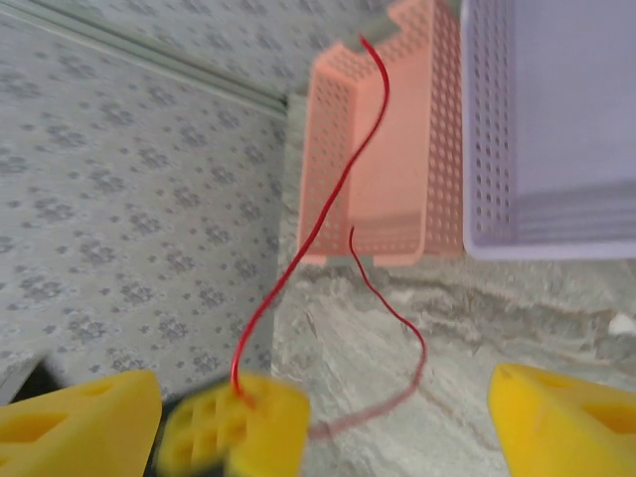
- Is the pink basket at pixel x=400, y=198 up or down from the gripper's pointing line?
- In the tool frame, pointing straight at the pink basket at pixel x=400, y=198 requires the gripper to move down.
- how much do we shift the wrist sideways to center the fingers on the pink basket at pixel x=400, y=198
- 10.6 cm to the right to line up with the pink basket at pixel x=400, y=198.
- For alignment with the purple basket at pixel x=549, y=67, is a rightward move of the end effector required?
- Yes.
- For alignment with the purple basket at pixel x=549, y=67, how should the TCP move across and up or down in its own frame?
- To line the gripper up with the purple basket at pixel x=549, y=67 in its own frame, it should move 22.2 cm to the right and 6.4 cm up.
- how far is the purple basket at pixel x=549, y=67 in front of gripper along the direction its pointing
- It's 33.7 cm.
